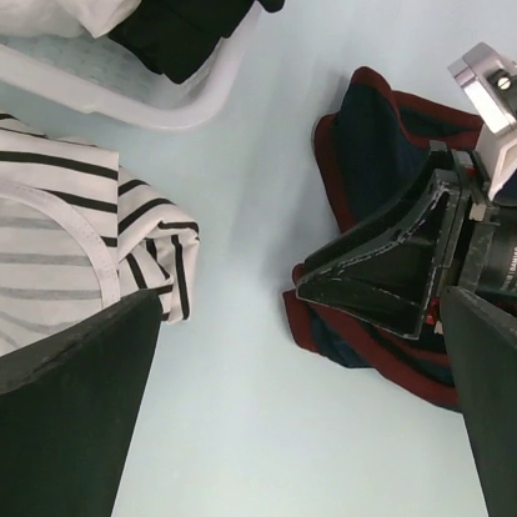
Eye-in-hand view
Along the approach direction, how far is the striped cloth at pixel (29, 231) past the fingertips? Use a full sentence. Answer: Depth-wise, along the approach, the striped cloth at pixel (29, 231) lies in front of the fingers by 8.2 cm.
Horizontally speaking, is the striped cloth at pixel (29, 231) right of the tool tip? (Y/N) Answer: N
